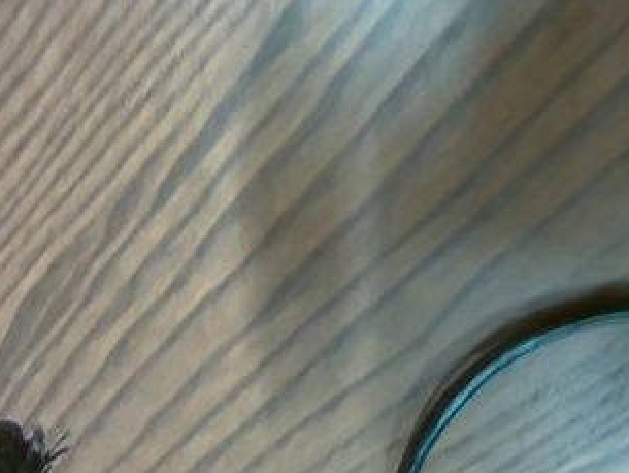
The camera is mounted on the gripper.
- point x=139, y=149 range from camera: 16.0 cm
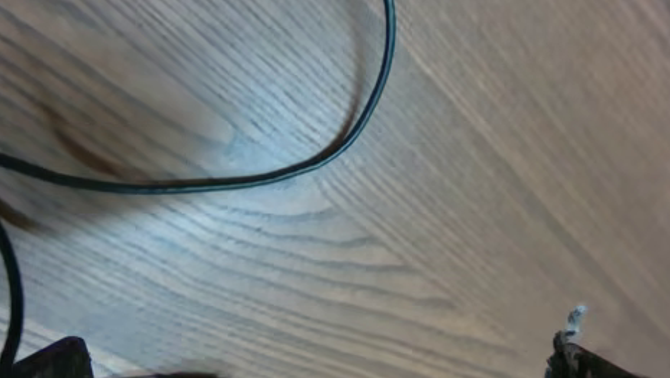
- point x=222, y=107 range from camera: 21.7 cm
